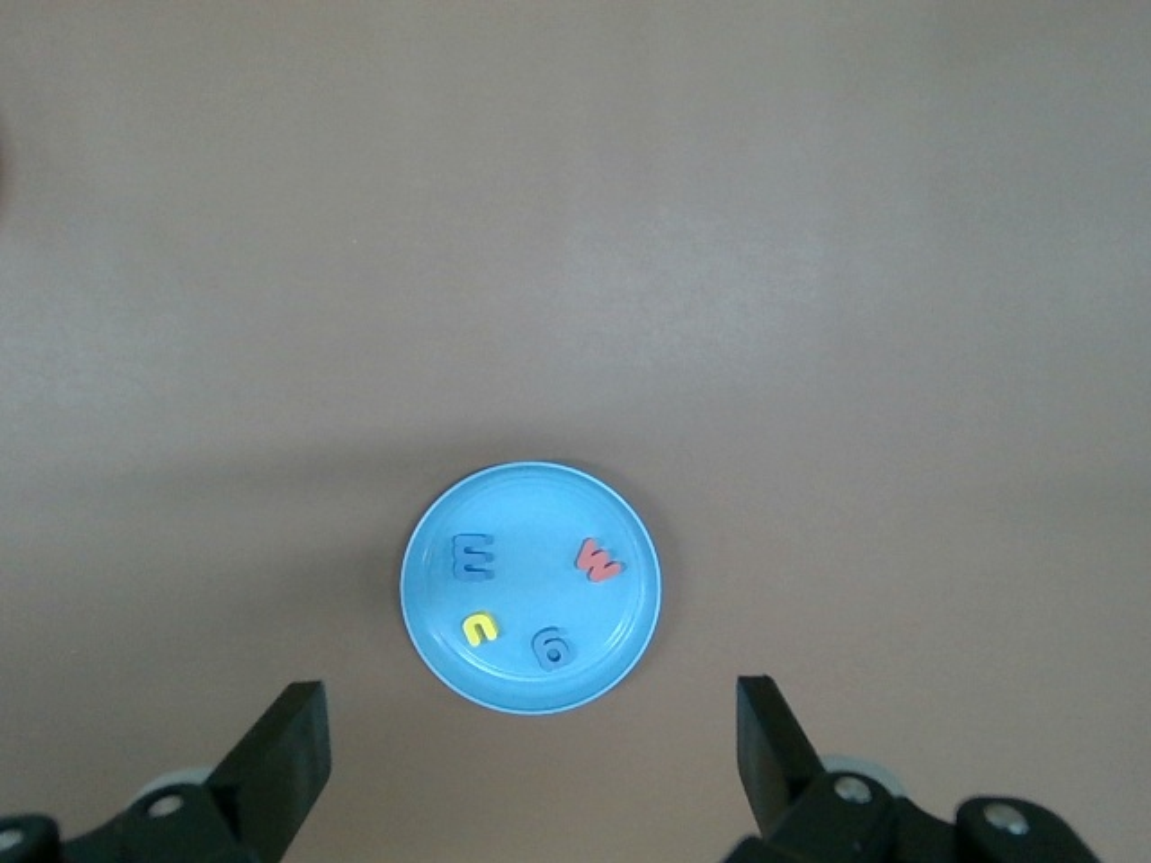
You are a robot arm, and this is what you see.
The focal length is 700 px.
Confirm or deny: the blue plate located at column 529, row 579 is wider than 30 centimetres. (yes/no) no
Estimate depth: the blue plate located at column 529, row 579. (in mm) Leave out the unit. 546
